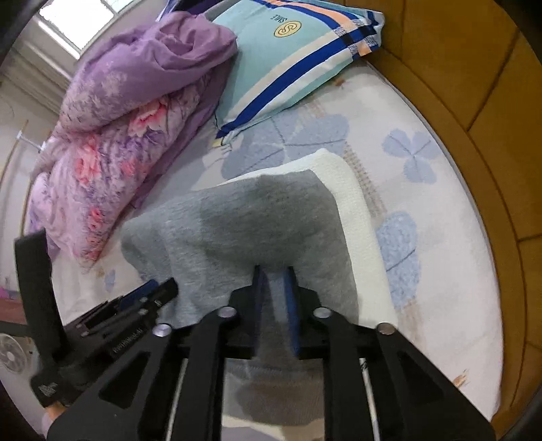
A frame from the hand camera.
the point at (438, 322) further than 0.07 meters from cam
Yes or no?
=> yes
